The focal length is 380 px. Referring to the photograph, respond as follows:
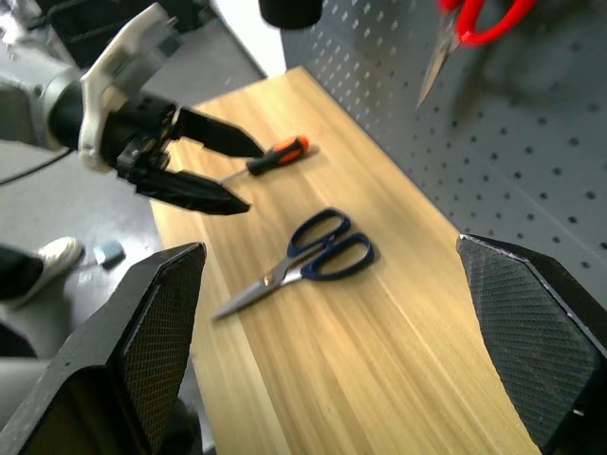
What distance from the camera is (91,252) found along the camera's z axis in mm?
1246

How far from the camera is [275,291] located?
0.37 meters

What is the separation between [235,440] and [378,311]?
0.16m

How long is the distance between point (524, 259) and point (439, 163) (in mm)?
310

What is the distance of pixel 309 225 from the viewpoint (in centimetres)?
41.1

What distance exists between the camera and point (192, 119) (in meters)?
0.31

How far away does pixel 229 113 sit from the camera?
0.57 metres

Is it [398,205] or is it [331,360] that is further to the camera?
[398,205]

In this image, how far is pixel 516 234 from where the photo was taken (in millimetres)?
301

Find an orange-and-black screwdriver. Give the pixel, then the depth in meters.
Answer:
(275, 155), 0.475 meters

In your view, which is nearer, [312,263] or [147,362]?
[147,362]

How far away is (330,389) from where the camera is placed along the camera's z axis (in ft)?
1.00

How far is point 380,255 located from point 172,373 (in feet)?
1.05

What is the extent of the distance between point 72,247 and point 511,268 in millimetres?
1385

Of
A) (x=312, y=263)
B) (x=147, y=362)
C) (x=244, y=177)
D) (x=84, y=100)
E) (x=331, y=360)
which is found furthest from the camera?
(x=244, y=177)

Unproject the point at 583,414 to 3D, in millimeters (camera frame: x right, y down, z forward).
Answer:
(47, 31, 62)

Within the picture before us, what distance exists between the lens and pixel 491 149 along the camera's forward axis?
28.6 centimetres

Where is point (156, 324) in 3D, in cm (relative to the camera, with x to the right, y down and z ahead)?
(-2.7, 1.8, 7.0)
